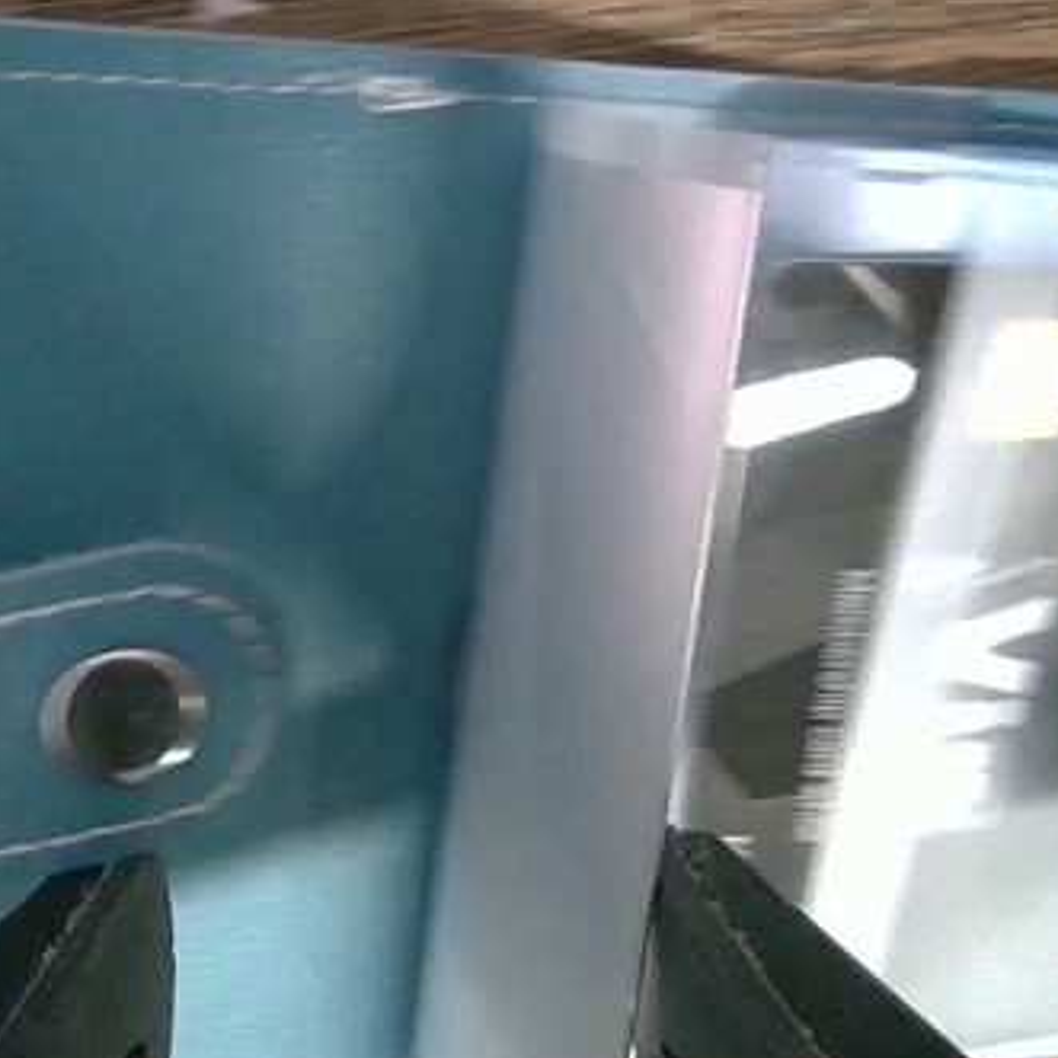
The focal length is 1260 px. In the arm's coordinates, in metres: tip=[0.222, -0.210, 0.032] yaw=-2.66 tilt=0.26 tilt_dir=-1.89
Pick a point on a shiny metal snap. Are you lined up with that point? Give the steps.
Shiny metal snap: pixel (123, 714)
Spot straight below the gripper: (367, 794)
Error right in the image: about -0.020 m
Error up in the image: about 0.015 m
Image right, in the arm's axes = (cos(yaw), sin(yaw)) = (cos(-2.66), sin(-2.66)) = (-0.886, -0.463)
Image up, in the arm's axes = (-sin(yaw), cos(yaw)) = (0.463, -0.886)
Move = error right * image right + error up * image up = -0.020 * (-0.886, -0.463) + 0.015 * (0.463, -0.886) = (0.025, -0.004) m
Target = tip + move = (0.222, -0.210) + (0.025, -0.004) = (0.247, -0.214) m
Length of the move = sqrt(0.025^2 + (-0.004)^2) = 0.025 m
Lined up (within 0.02 m)? 0.025 >= 0.02, so no
